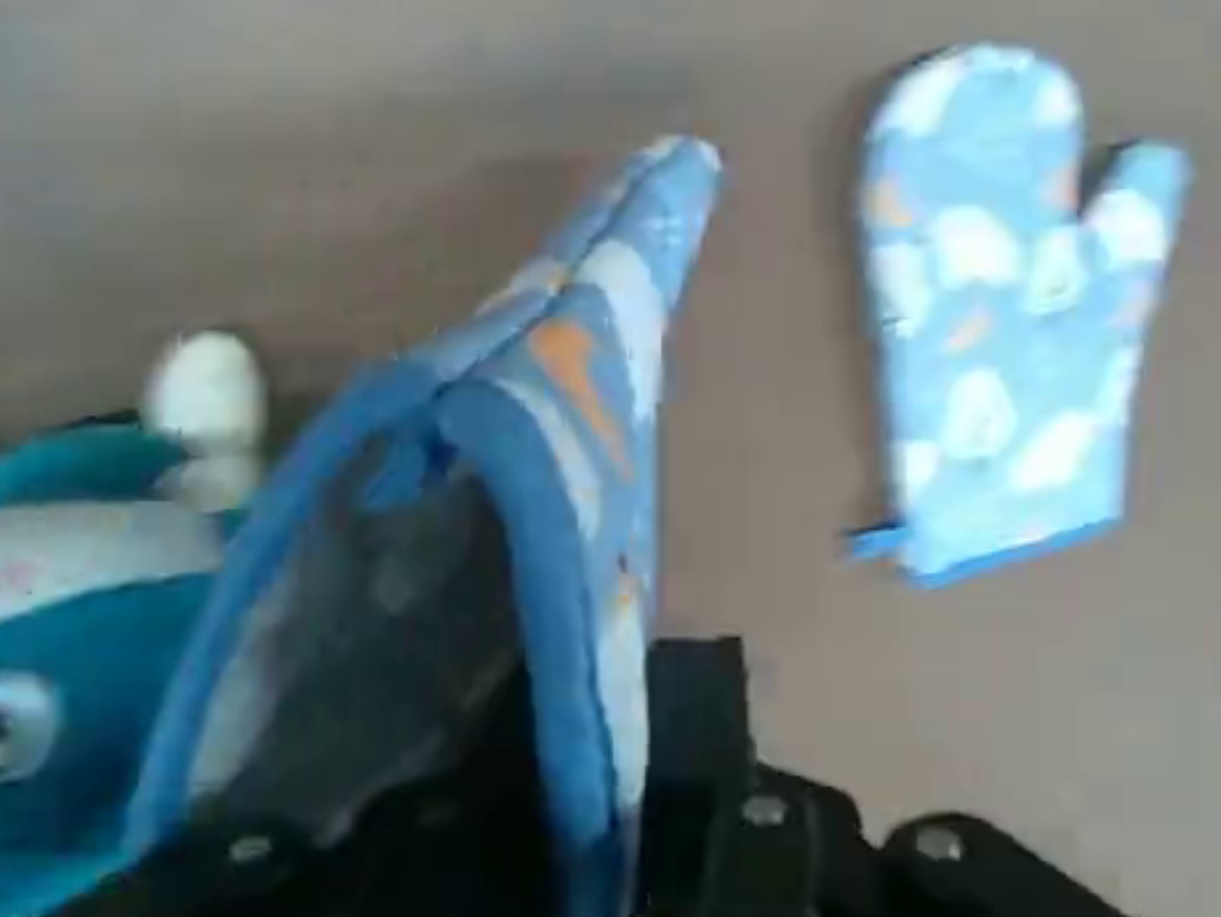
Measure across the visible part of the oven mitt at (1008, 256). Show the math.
Physical size: about 25.7 cm
Opposite edges: (943, 583), (1047, 63)
Size in pixels = sqrt((1047 - 943)^2 + (583 - 63)^2) = 530 px
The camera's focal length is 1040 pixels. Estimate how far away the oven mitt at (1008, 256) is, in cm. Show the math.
Depth = focal length * physical size / size in pixels = 1040 * 25.7 / 530 = 50.4 cm
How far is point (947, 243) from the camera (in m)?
0.461
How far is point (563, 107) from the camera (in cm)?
41.1
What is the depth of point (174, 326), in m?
0.390
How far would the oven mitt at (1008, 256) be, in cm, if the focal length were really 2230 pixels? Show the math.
Depth = focal length * physical size / size in pixels = 2230 * 25.7 / 530 = 108.1 cm
